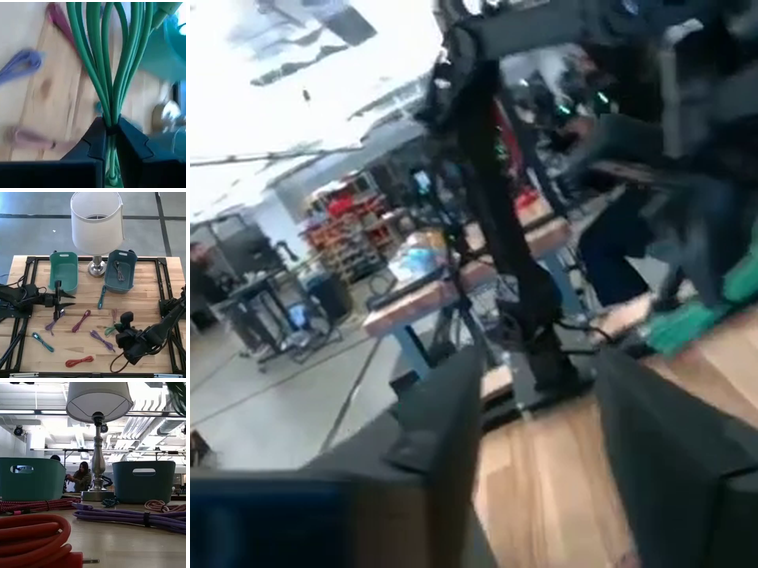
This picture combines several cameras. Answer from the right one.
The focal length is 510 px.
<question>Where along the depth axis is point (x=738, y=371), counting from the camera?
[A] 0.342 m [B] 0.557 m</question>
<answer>[B]</answer>
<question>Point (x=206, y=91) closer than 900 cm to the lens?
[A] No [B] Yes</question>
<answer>[B]</answer>
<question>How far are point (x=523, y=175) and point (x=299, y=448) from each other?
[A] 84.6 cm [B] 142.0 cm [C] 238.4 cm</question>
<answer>[C]</answer>
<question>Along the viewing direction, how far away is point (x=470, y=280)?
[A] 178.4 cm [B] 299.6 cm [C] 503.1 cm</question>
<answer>[A]</answer>
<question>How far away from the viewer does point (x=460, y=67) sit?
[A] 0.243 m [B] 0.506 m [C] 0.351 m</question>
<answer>[B]</answer>
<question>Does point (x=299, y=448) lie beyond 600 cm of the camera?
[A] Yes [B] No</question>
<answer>[B]</answer>
